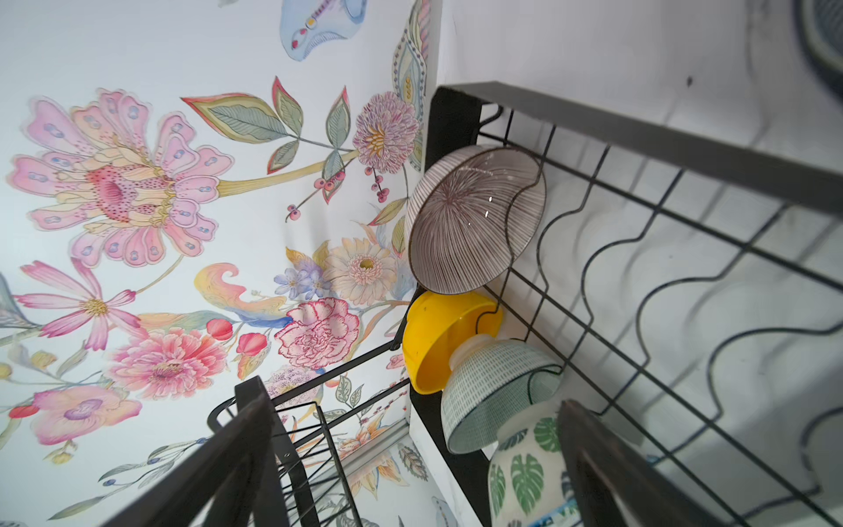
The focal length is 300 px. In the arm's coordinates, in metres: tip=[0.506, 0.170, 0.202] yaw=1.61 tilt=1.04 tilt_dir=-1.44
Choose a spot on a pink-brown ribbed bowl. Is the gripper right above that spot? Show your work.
Pink-brown ribbed bowl: at (474, 218)
Spot straight below the gripper: (653, 267)
Error right in the image ≈ -0.121 m
Error up in the image ≈ -0.015 m, after correcting for the viewing angle (in raw pixels, the point is above the landing spot)
Image right, in the arm's axes = (cos(yaw), sin(yaw)) = (cos(1.61), sin(1.61)) = (-0.039, 0.999)
Image up, in the arm's axes = (-sin(yaw), cos(yaw)) = (-0.999, -0.039)
Move = error right × image right + error up × image up = -0.121 × (-0.039, 0.999) + (-0.015) × (-0.999, -0.039) = (0.020, -0.120) m
Target = tip + move = (0.506, 0.170) + (0.020, -0.120) = (0.526, 0.050) m
Distance to move = √(0.020² + (-0.120)²) = 0.122 m
Lined up (within 0.02 m)? 0.122 ≥ 0.02, so no
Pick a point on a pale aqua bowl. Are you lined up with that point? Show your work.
Pale aqua bowl: at (493, 388)
Spot straight below the gripper: (653, 267)
Error right in the image ≈ -0.036 m
Error up in the image ≈ -0.093 m
Image right, in the arm's axes = (cos(yaw), sin(yaw)) = (cos(1.61), sin(1.61)) = (-0.039, 0.999)
Image up, in the arm's axes = (-sin(yaw), cos(yaw)) = (-0.999, -0.039)
Move = error right × image right + error up × image up = -0.036 × (-0.039, 0.999) + (-0.093) × (-0.999, -0.039) = (0.094, -0.032) m
Target = tip + move = (0.506, 0.170) + (0.094, -0.032) = (0.600, 0.138) m
Distance to move = √(0.094² + (-0.032)²) = 0.099 m
Lined up (within 0.02 m)? 0.099 ≥ 0.02, so no
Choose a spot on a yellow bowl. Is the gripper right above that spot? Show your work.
Yellow bowl: at (438, 337)
Spot straight below the gripper: (653, 267)
Error right in the image ≈ -0.093 m
Error up in the image ≈ -0.094 m
Image right, in the arm's axes = (cos(yaw), sin(yaw)) = (cos(1.61), sin(1.61)) = (-0.039, 0.999)
Image up, in the arm's axes = (-sin(yaw), cos(yaw)) = (-0.999, -0.039)
Move = error right × image right + error up × image up = -0.093 × (-0.039, 0.999) + (-0.094) × (-0.999, -0.039) = (0.098, -0.089) m
Target = tip + move = (0.506, 0.170) + (0.098, -0.089) = (0.604, 0.081) m
Distance to move = √(0.098² + (-0.089)²) = 0.132 m
Lined up (within 0.02 m)? 0.132 ≥ 0.02, so no
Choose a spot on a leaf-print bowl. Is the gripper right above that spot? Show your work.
Leaf-print bowl: at (525, 470)
Spot straight below the gripper: (653, 267)
Error right in the image ≈ 0.006 m, after correcting for the viewing angle (in raw pixels, the point is left of the landing spot)
Error up in the image ≈ -0.113 m
Image right, in the arm's axes = (cos(yaw), sin(yaw)) = (cos(1.61), sin(1.61)) = (-0.039, 0.999)
Image up, in the arm's axes = (-sin(yaw), cos(yaw)) = (-0.999, -0.039)
Move = error right × image right + error up × image up = 0.006 × (-0.039, 0.999) + (-0.113) × (-0.999, -0.039) = (0.113, 0.010) m
Target = tip + move = (0.506, 0.170) + (0.113, 0.010) = (0.619, 0.180) m
Distance to move = √(0.113² + 0.010²) = 0.113 m
Lined up (within 0.02 m)? 0.113 ≥ 0.02, so no
